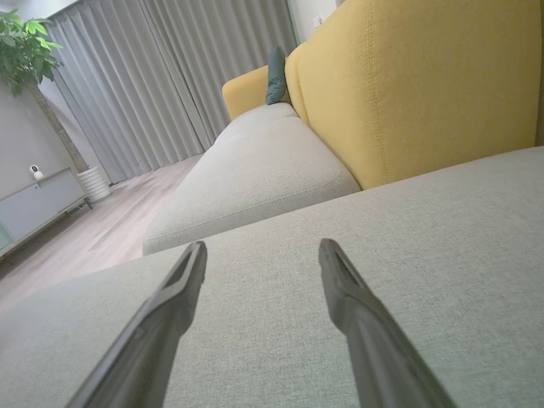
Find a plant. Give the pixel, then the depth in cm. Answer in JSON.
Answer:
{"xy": [15, 51], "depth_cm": 252.2}

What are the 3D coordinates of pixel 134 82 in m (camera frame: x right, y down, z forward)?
(-1.708, -1.510, 3.494)

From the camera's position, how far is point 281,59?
7.542ft

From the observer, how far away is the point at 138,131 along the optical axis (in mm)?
3730

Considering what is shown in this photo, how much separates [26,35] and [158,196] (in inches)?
82.26

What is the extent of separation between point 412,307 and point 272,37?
12.391 feet

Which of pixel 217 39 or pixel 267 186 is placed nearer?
pixel 267 186

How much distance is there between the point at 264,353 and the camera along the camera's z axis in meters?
0.22

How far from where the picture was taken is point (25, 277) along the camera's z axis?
1713 mm

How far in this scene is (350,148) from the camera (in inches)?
26.90

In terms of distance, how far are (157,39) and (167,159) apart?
1.42 m

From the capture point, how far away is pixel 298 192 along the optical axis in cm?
63.3

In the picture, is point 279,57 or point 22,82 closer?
point 279,57

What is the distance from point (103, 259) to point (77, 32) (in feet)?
10.44

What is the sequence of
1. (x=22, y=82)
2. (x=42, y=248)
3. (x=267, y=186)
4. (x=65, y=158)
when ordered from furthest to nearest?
(x=65, y=158)
(x=22, y=82)
(x=42, y=248)
(x=267, y=186)

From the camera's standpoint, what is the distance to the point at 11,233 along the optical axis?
2.02 metres

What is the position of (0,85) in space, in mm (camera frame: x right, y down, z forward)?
(-2727, -1201, 2676)

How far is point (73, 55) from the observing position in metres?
3.36
